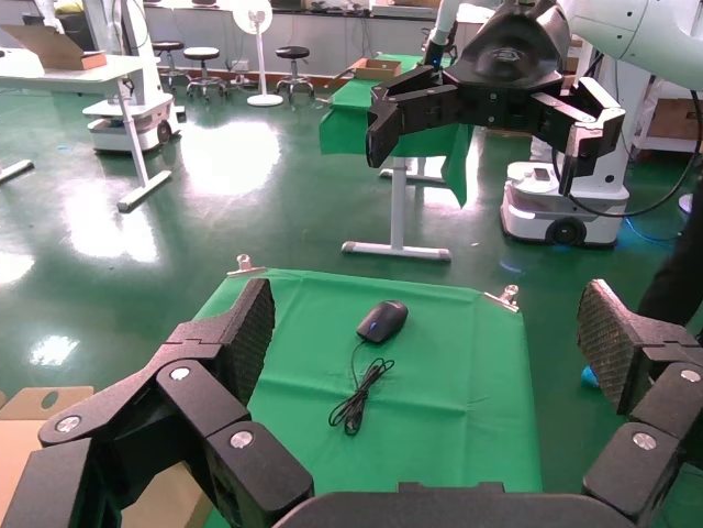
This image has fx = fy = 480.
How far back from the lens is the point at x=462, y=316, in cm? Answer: 88.1 cm
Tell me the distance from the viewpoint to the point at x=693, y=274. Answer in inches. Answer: 50.2 in
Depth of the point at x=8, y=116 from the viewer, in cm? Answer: 451.8 cm
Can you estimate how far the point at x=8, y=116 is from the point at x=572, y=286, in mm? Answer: 4897 mm
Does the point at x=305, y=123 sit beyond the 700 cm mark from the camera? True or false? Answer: False
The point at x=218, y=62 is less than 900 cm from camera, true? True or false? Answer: True
